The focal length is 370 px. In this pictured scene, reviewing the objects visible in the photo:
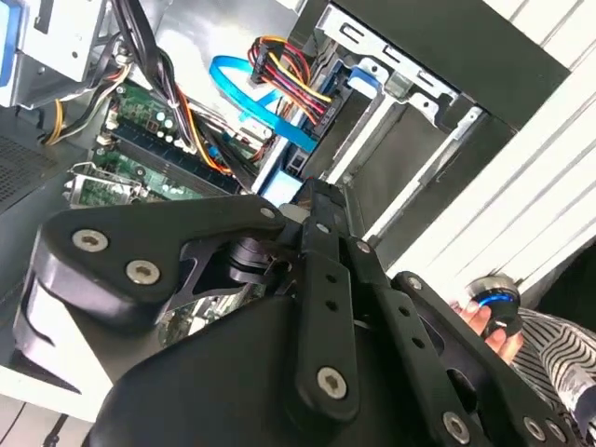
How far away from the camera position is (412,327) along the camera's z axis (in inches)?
3.61

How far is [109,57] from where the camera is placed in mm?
270

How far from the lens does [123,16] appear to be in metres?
0.225

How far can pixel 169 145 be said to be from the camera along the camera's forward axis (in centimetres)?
36.3

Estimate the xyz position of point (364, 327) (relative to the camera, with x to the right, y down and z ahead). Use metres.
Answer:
(0.018, 0.028, 0.097)

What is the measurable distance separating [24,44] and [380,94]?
0.193 meters

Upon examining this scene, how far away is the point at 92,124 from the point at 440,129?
337 mm

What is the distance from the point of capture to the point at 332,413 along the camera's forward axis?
60 mm

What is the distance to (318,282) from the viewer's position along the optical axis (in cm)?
9.0

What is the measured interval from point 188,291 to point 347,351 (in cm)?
4.8

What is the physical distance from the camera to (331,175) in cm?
23.5

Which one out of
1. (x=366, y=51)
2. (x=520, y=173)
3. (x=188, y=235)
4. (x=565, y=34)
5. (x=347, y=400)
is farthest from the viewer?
(x=520, y=173)

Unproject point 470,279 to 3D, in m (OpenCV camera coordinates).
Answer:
(0.224, 0.076, 0.473)

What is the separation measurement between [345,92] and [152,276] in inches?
6.72

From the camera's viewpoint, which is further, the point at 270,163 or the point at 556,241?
the point at 556,241

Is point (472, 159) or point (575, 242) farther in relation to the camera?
point (575, 242)

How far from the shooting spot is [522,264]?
0.454m

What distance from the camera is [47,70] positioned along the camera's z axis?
0.758 ft

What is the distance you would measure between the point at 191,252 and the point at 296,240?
0.039 meters

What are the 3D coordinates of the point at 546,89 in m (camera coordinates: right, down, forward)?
(0.126, -0.066, 0.185)

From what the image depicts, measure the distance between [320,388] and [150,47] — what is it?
0.241m

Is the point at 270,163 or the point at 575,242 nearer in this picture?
the point at 270,163

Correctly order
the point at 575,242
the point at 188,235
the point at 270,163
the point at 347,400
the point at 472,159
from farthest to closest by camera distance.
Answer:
the point at 575,242 > the point at 270,163 > the point at 472,159 > the point at 188,235 > the point at 347,400
